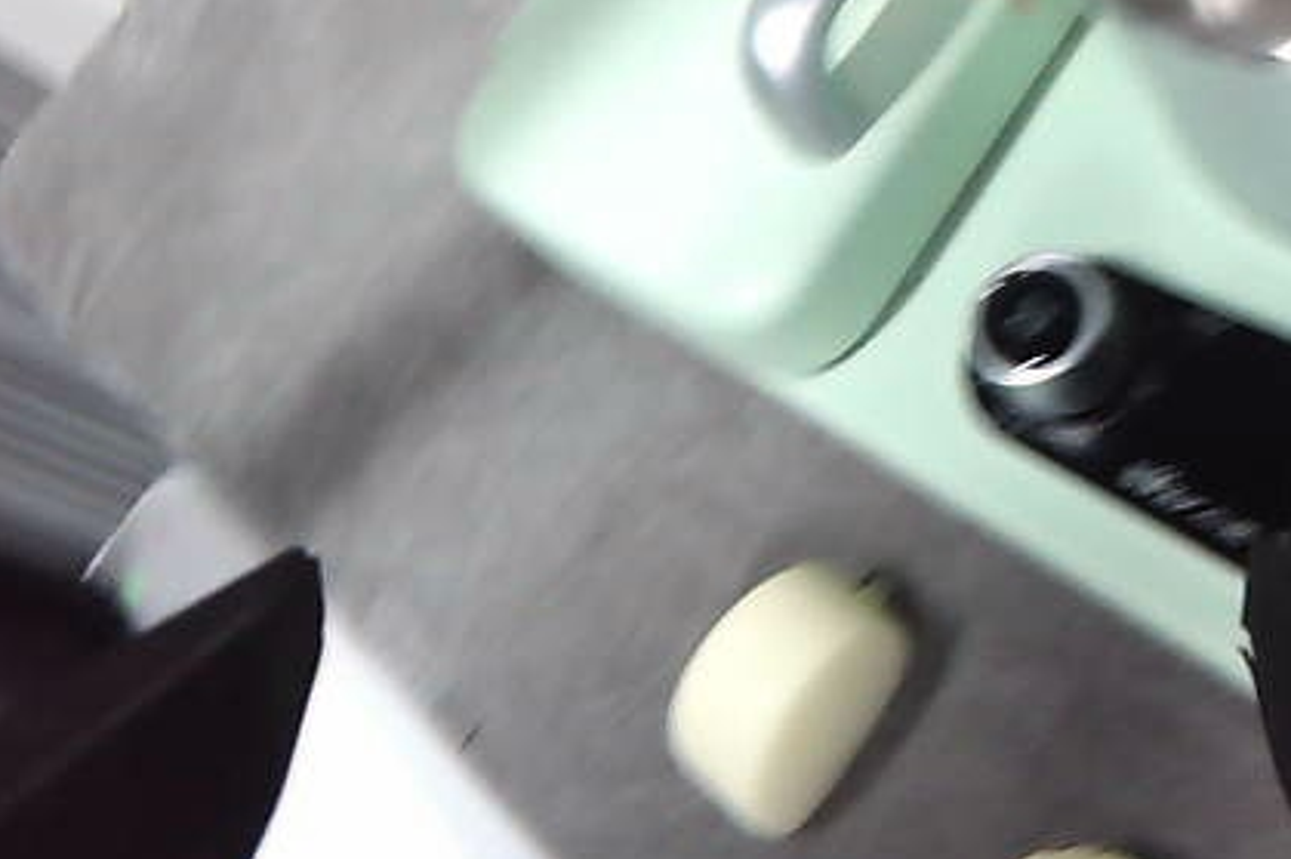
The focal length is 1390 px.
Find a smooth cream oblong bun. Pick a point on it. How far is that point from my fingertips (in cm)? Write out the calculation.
Where the fingertips would meet: pixel (793, 590), depth ~ 12.3 cm
Smooth cream oblong bun: pixel (781, 694), depth ~ 33.7 cm
Ahead = object depth - fingertip depth = 33.7 - 12.3 = 21.4 cm
Right of the fingertips ~ -0.1 cm
Down from the fingertips ~ 7.7 cm
Distance = sqrt(ahead**2 + right**2 + down**2) = sqrt(21.4**2 + (-0.1)**2 + 7.7**2) = 22.7 cm
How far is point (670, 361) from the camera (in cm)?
46.1
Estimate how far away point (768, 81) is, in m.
0.330
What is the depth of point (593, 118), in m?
0.401
